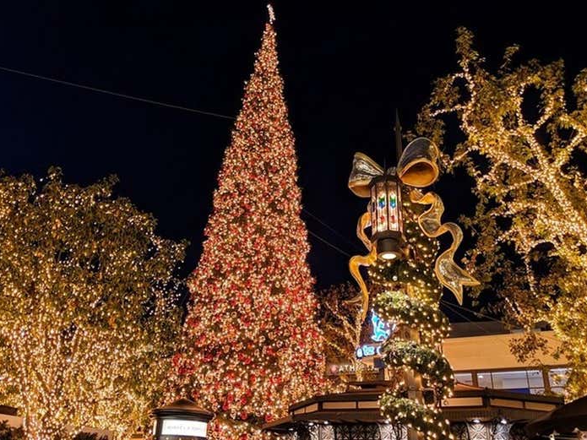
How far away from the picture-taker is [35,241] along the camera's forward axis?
12627mm

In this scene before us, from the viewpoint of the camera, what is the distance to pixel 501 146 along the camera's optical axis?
9.71m

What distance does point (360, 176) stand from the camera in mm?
7245

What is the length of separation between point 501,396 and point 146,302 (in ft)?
33.7

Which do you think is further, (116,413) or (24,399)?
(116,413)

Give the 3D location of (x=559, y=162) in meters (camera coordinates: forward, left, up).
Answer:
(9.21, -4.82, 1.04)

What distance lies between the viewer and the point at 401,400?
589 cm

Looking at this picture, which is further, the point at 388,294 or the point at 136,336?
the point at 136,336

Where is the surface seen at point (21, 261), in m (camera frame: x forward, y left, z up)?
(12.19, 6.62, -1.01)

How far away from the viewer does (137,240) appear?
14110mm

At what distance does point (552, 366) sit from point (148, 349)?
12.3 meters

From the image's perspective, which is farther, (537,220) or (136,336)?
(136,336)

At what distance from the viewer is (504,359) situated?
56.5 feet

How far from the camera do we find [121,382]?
15247 millimetres

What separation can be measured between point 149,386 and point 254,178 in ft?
24.1

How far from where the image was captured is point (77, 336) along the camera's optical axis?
1279cm

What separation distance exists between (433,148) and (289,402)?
8.40 meters

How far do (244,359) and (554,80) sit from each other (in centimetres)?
937

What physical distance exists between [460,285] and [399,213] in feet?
4.32

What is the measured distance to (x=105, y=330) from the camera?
1307 cm

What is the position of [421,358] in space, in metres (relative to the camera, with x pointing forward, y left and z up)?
(5.96, -1.50, -1.63)

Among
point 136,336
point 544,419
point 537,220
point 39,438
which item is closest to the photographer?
point 544,419

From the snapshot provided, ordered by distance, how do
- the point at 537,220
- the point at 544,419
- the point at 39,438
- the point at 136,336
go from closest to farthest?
1. the point at 544,419
2. the point at 537,220
3. the point at 39,438
4. the point at 136,336
